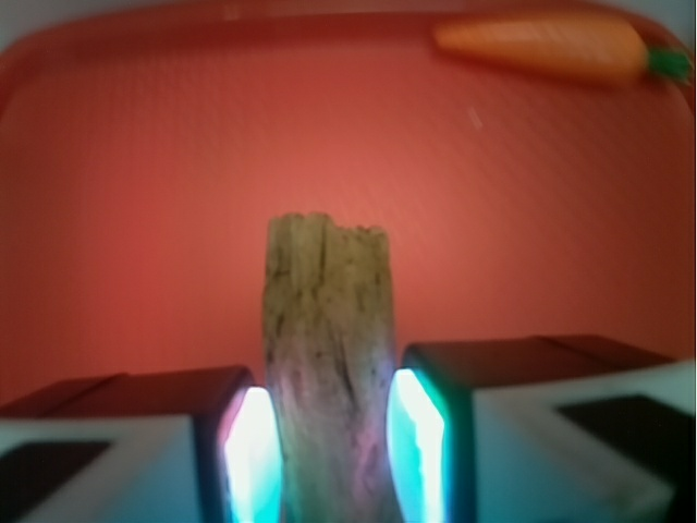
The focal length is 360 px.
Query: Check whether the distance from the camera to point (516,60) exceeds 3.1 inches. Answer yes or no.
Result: yes
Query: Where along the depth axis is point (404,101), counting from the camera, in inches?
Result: 6.4 inches from the camera.
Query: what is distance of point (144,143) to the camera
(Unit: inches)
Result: I'd estimate 6.7 inches.
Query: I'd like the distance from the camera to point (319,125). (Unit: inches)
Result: Close to 6.5 inches.
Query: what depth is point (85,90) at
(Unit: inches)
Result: Roughly 6.7 inches.
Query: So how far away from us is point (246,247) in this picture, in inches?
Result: Estimated at 6.6 inches.
